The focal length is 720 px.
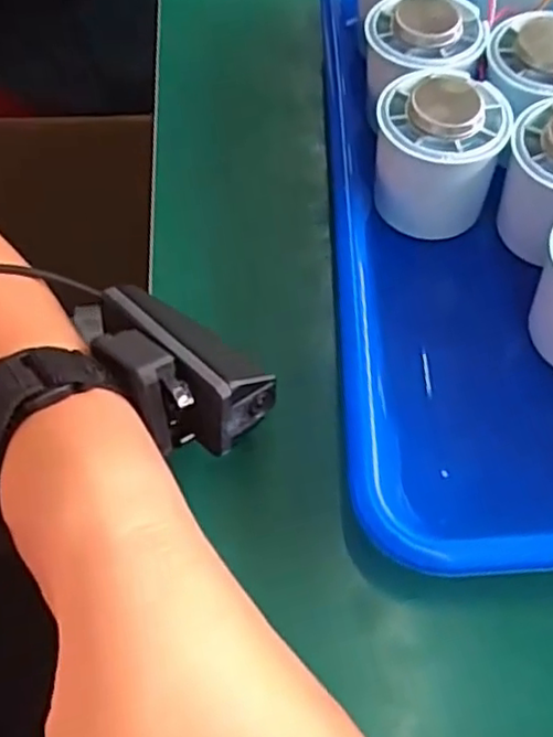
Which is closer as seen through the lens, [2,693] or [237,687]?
[237,687]

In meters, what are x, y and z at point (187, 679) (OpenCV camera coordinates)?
(-0.019, 0.069, 0.169)

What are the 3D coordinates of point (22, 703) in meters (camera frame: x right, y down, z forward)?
(-0.154, 0.203, 0.471)

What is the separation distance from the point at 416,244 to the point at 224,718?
216 millimetres

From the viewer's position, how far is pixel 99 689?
0.170 meters

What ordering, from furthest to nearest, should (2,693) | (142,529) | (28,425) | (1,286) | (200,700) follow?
(2,693), (1,286), (28,425), (142,529), (200,700)

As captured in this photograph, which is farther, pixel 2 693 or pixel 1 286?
pixel 2 693

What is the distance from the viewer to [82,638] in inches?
6.84

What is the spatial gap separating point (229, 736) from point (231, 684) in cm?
1.0

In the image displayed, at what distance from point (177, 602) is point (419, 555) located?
0.288 feet

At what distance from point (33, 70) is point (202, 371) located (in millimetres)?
849

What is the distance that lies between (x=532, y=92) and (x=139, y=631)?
9.95 inches

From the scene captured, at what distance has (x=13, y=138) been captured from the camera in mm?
746

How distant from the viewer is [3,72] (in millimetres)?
942

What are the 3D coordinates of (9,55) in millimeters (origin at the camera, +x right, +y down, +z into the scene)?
(-340, -404, 923)

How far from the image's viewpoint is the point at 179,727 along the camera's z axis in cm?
16.6

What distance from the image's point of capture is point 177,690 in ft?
0.550

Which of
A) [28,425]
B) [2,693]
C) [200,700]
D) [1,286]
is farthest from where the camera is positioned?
[2,693]

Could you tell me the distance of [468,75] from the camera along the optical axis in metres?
0.295

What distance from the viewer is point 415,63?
11.75 inches

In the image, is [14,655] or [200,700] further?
[14,655]

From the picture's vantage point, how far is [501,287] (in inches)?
12.05

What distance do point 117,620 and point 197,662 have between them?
0.021 meters
